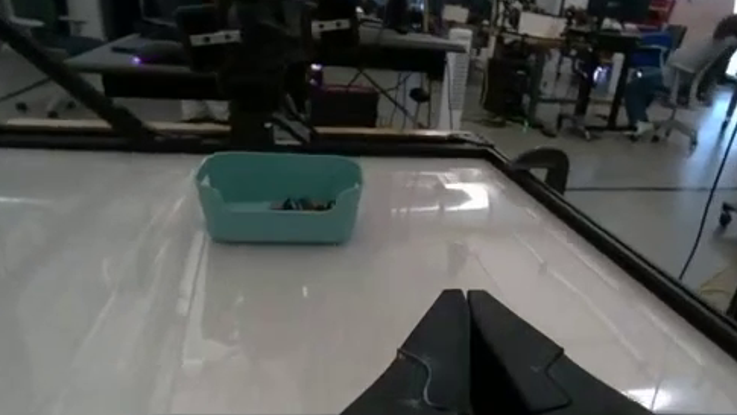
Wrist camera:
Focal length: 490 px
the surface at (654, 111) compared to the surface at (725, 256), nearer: the surface at (725, 256)
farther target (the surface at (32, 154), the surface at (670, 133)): the surface at (670, 133)
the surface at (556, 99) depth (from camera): 4.6 meters
